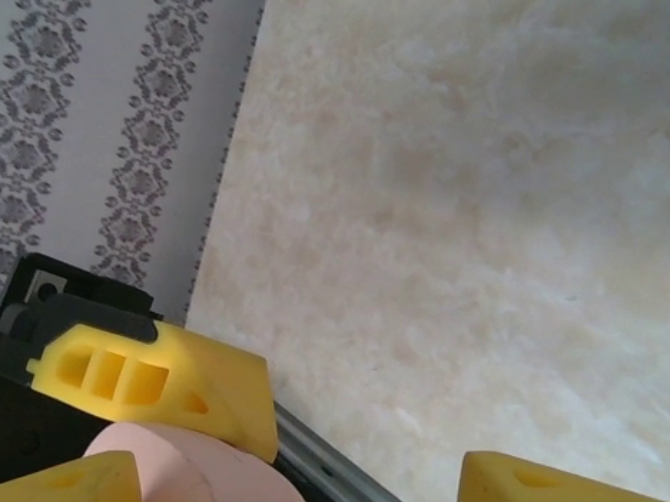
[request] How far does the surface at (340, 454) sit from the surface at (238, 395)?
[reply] around 35.7 cm
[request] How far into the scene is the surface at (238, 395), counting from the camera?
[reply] around 12.4 cm
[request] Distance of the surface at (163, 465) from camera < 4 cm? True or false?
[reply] false
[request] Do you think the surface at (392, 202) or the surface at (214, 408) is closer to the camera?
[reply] the surface at (214, 408)
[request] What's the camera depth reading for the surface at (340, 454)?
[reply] around 45.4 cm
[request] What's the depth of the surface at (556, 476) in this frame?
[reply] around 8.1 cm
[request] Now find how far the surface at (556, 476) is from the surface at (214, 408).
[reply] around 6.9 cm
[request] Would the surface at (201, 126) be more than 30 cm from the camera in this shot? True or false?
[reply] true
